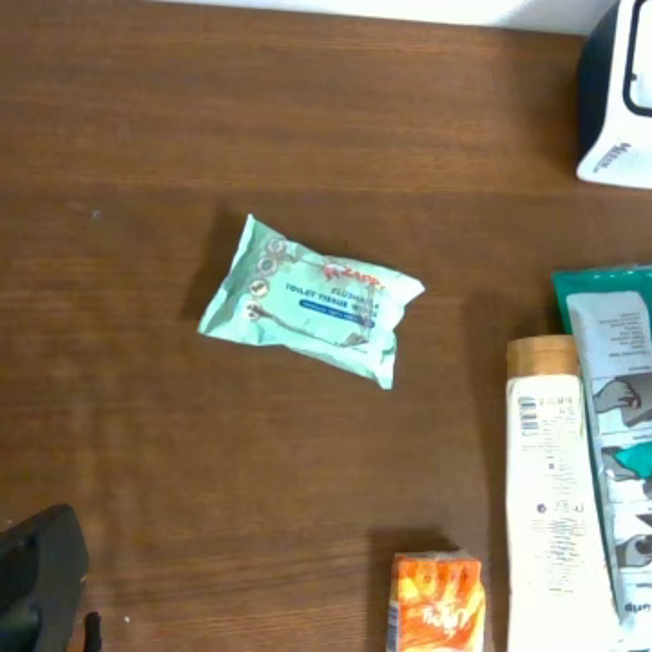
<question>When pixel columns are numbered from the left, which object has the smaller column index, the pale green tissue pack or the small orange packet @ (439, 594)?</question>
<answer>the pale green tissue pack</answer>
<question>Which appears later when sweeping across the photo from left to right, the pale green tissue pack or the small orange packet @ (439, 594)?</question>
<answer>the small orange packet</answer>
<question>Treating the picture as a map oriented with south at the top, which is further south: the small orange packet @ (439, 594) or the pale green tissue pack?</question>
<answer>the pale green tissue pack</answer>
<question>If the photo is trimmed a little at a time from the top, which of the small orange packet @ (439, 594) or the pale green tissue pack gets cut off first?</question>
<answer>the pale green tissue pack</answer>
